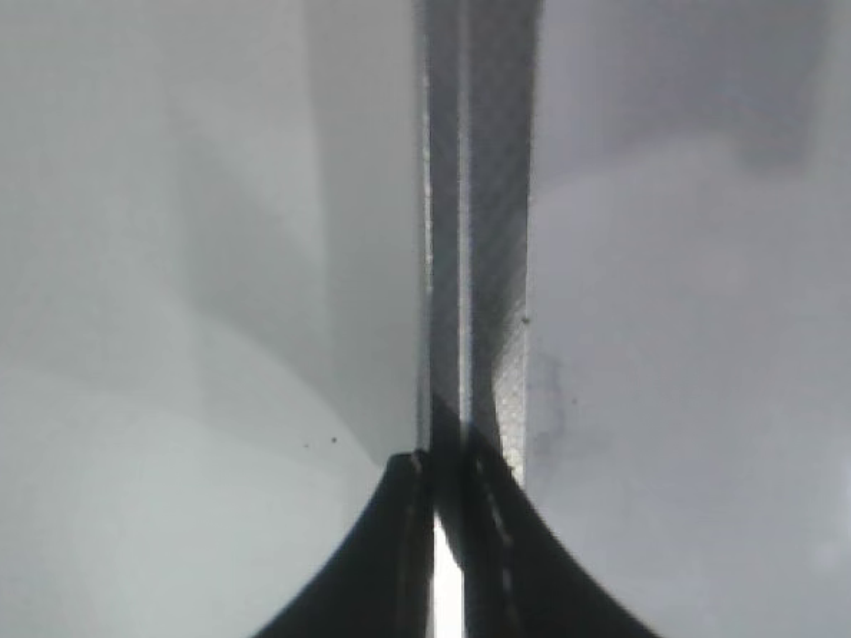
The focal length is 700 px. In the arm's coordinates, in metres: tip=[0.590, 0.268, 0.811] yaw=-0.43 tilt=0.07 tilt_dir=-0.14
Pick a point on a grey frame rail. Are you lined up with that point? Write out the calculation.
Grey frame rail: at (477, 258)
Going straight down, the gripper lands at: (445, 493)
Gap right in the picture ~ 0.005 m
Gap up in the picture ~ 0.044 m
Picture right, in the arm's axes = (cos(yaw), sin(yaw)) = (cos(-0.43), sin(-0.43)) = (0.909, -0.417)
Picture up, in the arm's axes = (-sin(yaw), cos(yaw)) = (0.417, 0.909)
Move = gap right * picture right + gap up * picture up = 0.005 * (0.909, -0.417) + 0.044 * (0.417, 0.909) = (0.023, 0.038) m
Target = tip + move = (0.590, 0.268) + (0.023, 0.038) = (0.613, 0.306) m
Length of the move = sqrt(0.023**2 + 0.038**2) = 0.044 m
Lined up (within 0.02 m)? 0.044 >= 0.02, so no
